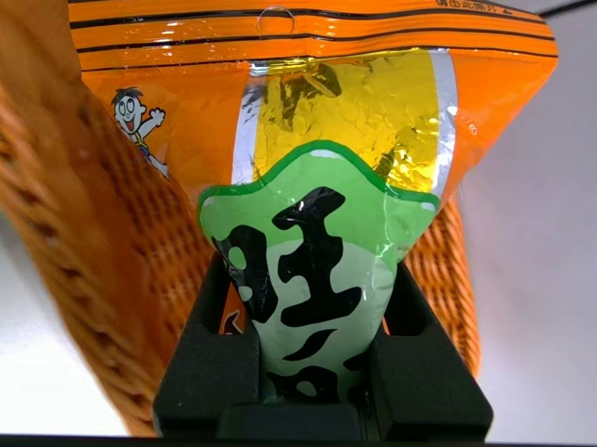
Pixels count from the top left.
- i need the depth for the spot at (85, 304)
Tell me briefly.
- Approximately 4.6 inches.
- Is the spot at (554, 112) less than 10 inches out from the lens? True or false?
- True.
- Any idea how far the spot at (232, 177) is from the spot at (30, 81)? Tell me briefly.
- About 3.7 inches apart.
- distance camera the spot at (232, 177)
Tell me briefly.
- Somewhere near 2.6 inches.
- Does the spot at (497, 282) sit beyond the 5 inches mark from the camera? True or false?
- True.
- Which is further into the scene, the spot at (224, 55) or the spot at (30, 81)? Tell me briefly.
- Farther: the spot at (30, 81)
- Camera-to-spot at (391, 83) range? Tell me briefly.
- Roughly 2.8 inches from the viewpoint.
- Could you tell me how far apart the spot at (224, 55) and the spot at (85, 304) really are? Tell me briefly.
- Roughly 3.5 inches.
